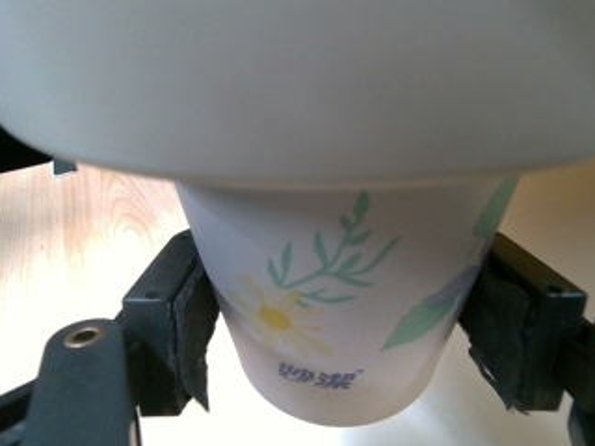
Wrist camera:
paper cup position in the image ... 326,307
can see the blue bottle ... NO
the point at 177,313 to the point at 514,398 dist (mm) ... 62
